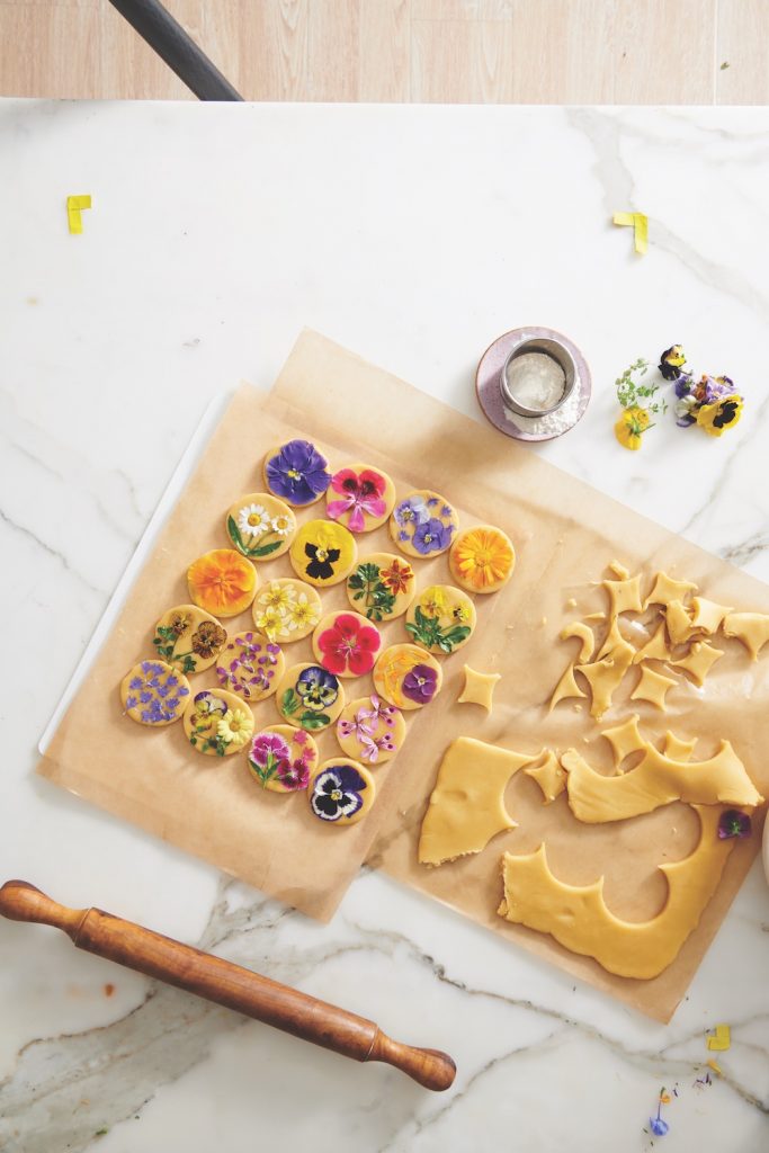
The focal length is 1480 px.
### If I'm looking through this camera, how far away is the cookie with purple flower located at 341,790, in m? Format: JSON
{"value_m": 1.22}

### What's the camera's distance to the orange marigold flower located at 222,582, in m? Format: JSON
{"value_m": 1.22}

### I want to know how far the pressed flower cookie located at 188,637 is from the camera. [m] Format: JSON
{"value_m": 1.22}

